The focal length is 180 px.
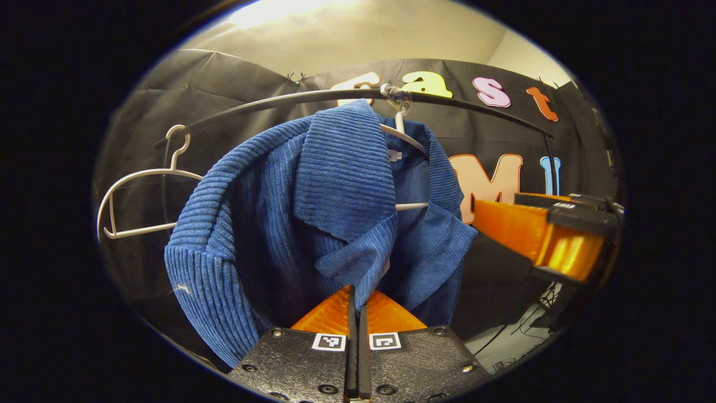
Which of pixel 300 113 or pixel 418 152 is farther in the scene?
pixel 300 113

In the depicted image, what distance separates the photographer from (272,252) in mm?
113

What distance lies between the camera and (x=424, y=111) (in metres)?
0.61

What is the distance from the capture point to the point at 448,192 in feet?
0.68

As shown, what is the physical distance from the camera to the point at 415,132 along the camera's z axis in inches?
8.10

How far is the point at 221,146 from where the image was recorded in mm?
488

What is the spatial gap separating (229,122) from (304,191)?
0.71 metres

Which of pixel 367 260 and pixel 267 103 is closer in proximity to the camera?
pixel 367 260

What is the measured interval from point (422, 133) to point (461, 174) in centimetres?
45.5

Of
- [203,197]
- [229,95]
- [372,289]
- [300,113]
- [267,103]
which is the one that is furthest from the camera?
[300,113]

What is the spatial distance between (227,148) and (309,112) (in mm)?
558

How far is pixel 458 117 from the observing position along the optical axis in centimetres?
55.6

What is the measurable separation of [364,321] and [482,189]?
2.130 ft

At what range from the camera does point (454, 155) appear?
1.861 feet

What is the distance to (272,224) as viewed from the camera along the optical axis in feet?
0.36

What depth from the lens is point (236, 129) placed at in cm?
54.4

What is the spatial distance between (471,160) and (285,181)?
2.129ft

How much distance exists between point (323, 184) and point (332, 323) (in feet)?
0.31

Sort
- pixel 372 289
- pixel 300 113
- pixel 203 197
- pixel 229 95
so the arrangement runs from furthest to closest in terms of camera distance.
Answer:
1. pixel 300 113
2. pixel 229 95
3. pixel 372 289
4. pixel 203 197

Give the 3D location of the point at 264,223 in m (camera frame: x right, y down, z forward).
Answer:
(-0.063, 0.014, 0.109)

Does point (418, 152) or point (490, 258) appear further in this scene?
point (490, 258)

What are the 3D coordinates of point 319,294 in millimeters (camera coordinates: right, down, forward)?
(-34, 90, 140)

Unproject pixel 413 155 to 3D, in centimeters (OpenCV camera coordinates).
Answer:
(7.4, -7.5, 22.2)
